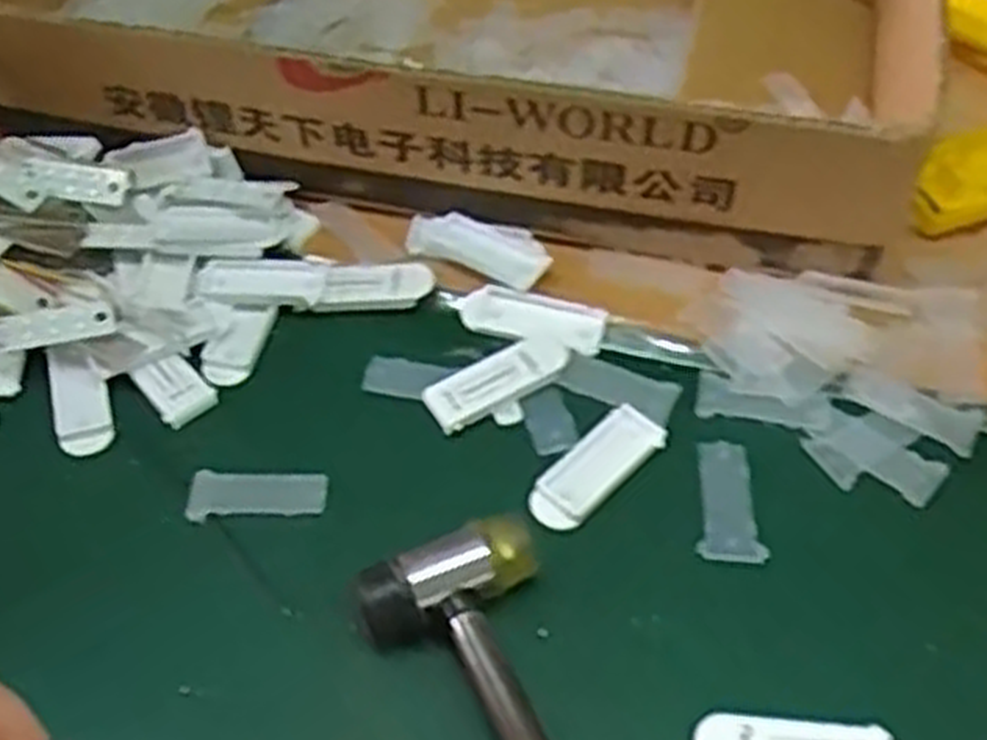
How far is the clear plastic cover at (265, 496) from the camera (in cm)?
41.0
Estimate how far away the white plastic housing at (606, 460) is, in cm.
41.3
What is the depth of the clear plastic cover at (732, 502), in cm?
40.6
